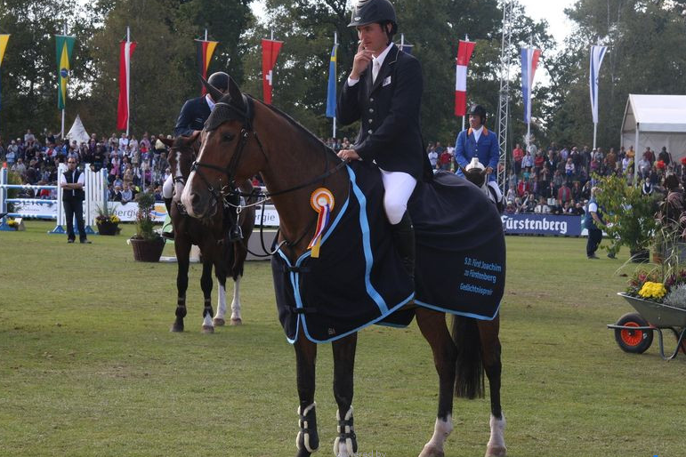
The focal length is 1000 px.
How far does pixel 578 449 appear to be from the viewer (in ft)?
21.0

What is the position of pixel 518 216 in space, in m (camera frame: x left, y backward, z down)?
(-6.28, -35.88, -0.43)

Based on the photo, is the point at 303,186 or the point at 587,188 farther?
the point at 587,188

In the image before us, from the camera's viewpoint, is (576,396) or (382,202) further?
(576,396)

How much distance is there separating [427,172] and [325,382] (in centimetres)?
271

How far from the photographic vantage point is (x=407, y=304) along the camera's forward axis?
6.10 meters

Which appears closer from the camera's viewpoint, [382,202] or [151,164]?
[382,202]

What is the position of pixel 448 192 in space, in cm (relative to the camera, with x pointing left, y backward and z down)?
(-70, -666, -24)

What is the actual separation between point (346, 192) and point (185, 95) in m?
53.8

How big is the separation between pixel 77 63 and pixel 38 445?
182 feet

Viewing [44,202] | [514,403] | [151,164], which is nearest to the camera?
[514,403]

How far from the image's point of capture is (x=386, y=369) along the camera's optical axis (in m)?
9.30

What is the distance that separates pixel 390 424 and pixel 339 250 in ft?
6.13

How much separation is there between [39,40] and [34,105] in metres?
3.76

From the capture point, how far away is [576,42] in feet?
234

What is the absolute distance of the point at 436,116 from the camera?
63167mm

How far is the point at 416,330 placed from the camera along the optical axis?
1228 centimetres

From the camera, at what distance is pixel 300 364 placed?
229 inches

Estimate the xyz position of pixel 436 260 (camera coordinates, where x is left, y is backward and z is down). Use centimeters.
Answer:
(-59, -629, 20)

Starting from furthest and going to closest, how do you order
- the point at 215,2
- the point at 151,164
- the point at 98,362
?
the point at 215,2, the point at 151,164, the point at 98,362

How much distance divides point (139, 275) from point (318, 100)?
4734cm

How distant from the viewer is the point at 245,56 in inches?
2271

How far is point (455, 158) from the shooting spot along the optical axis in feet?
43.6
